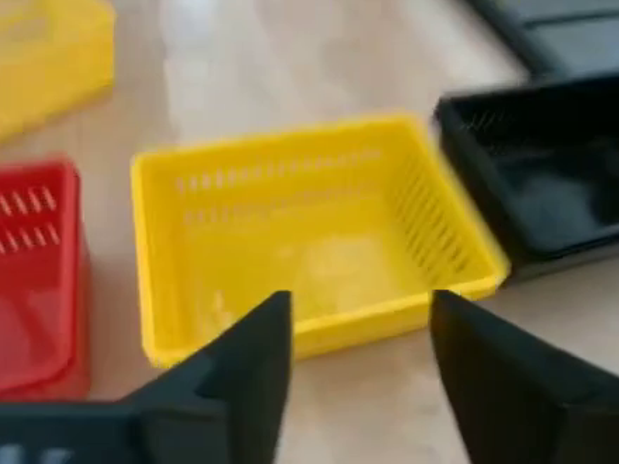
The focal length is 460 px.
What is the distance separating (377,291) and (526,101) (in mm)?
151

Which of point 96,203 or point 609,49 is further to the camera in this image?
point 609,49

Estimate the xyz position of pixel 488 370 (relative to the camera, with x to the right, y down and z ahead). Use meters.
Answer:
(0.031, 0.024, 0.078)

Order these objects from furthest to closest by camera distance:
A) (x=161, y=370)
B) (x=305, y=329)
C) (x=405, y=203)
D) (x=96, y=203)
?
(x=96, y=203) → (x=405, y=203) → (x=161, y=370) → (x=305, y=329)

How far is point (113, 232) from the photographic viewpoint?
0.28 meters

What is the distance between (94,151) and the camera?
0.32 m

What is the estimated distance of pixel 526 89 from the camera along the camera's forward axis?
0.28m

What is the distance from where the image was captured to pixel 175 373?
0.07m

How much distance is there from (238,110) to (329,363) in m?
0.20

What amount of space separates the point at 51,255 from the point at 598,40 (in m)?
2.24

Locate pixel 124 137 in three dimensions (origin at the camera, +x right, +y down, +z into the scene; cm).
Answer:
(-12.9, -6.6, 32.5)

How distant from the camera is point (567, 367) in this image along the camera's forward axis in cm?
6.8

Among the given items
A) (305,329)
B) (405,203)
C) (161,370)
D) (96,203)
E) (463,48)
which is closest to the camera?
(305,329)

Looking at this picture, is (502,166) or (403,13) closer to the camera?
(502,166)

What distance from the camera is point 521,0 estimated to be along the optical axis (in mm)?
2036

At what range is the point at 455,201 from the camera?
220 mm

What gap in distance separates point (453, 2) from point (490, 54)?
0.09 metres

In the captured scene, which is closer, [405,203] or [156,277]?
[156,277]

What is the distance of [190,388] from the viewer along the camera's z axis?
0.203ft

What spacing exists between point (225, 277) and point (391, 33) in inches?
11.39

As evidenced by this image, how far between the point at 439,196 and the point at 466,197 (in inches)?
1.38

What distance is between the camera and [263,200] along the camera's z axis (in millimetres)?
271

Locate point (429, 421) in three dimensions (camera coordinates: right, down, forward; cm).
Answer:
(5.7, 9.0, 21.7)
